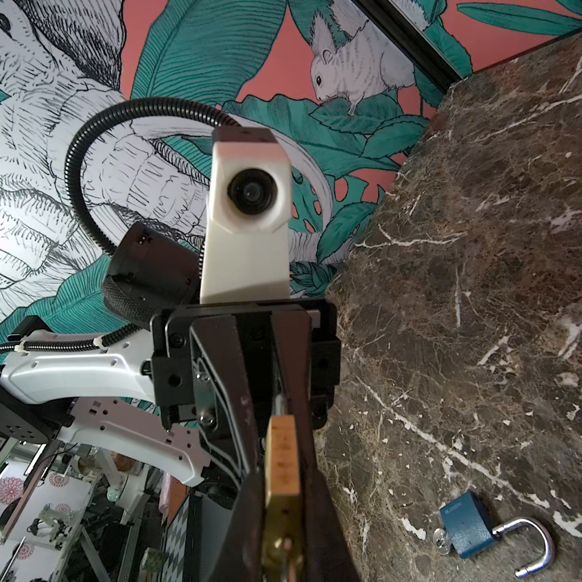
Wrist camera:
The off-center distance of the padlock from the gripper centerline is 16.2 cm right.
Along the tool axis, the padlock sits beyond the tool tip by 9.6 cm.
